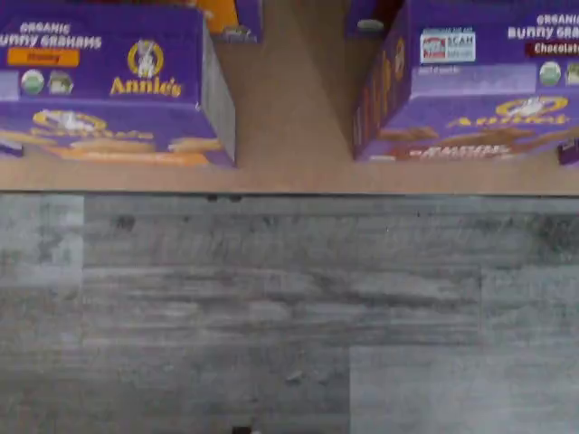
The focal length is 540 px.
- Looking from the camera, how much further away is the surface at <155, 411> than the surface at <376, 84>? Use centimeters.
- approx. 17.4 cm
- Which is farther from the spot the photo was taken from, the surface at <3, 128> or the surface at <297, 186>?
- the surface at <297, 186>
- Next, the distance between the surface at <297, 186> and the surface at <376, 84>. Use centimeters.
- approx. 13.8 cm
- Is the surface at <326, 141> nearer than 20 cm to the camera or not?
- no
